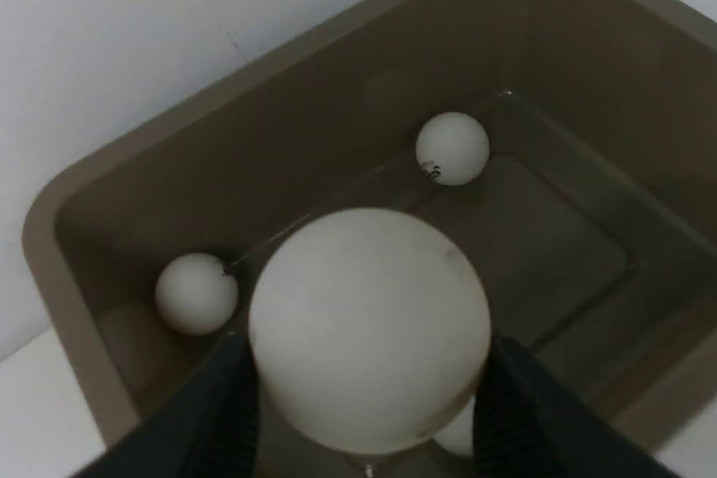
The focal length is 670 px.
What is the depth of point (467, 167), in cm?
35.5
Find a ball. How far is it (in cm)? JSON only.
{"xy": [454, 139], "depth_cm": 35.0}
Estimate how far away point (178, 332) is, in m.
0.317
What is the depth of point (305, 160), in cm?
35.2
